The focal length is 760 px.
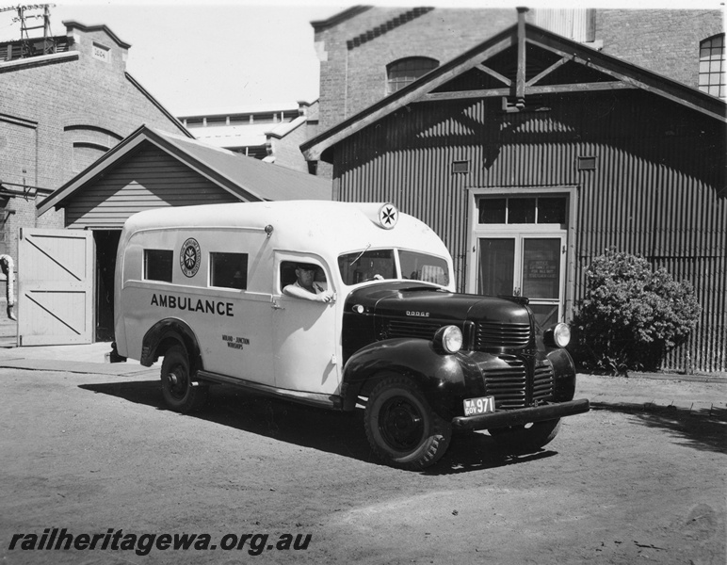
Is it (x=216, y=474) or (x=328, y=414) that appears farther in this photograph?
(x=328, y=414)

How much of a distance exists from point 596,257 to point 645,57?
1181cm

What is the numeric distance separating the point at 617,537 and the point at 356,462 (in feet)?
8.55

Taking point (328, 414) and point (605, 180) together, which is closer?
point (328, 414)

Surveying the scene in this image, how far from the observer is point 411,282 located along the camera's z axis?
318 inches

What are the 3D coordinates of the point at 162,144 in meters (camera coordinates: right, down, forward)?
(-4.22, -2.89, 15.92)

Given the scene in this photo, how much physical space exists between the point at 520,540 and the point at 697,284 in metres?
8.89

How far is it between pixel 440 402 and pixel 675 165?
26.6ft

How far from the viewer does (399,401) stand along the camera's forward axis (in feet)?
21.9

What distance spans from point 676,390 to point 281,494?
740 cm

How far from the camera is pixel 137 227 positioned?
10125 mm

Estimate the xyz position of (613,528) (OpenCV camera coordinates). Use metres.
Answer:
(1.66, 1.64, 5.05)

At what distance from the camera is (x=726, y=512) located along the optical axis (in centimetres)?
545

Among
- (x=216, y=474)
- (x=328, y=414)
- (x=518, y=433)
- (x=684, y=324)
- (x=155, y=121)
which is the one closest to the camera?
(x=216, y=474)

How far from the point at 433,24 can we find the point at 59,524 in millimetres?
17226

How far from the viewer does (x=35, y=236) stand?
1599 centimetres

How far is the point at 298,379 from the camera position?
7.70 m

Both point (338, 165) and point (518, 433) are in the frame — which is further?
point (338, 165)

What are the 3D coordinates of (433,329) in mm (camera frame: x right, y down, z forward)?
(636, 423, 6887)

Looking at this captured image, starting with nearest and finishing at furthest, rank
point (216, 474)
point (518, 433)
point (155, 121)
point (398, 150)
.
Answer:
point (216, 474), point (518, 433), point (398, 150), point (155, 121)

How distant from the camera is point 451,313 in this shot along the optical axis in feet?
22.4

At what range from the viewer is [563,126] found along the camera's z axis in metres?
13.1

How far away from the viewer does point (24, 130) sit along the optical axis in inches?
959
